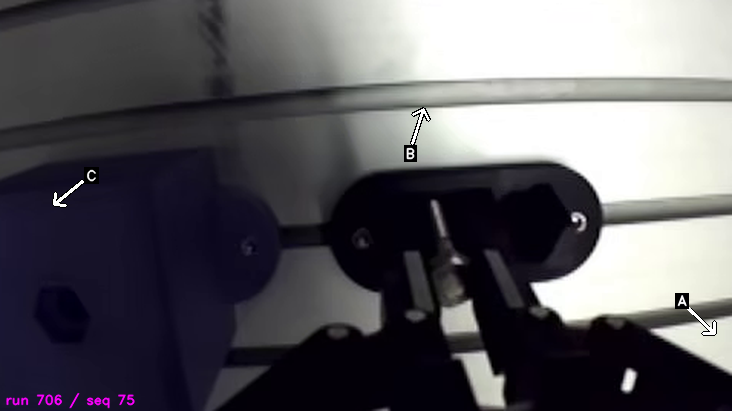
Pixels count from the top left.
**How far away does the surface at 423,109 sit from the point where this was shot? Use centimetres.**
21.2

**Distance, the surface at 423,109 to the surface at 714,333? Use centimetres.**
17.4

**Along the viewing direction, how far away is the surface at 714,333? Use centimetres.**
23.8

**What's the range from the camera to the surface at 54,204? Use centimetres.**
14.6

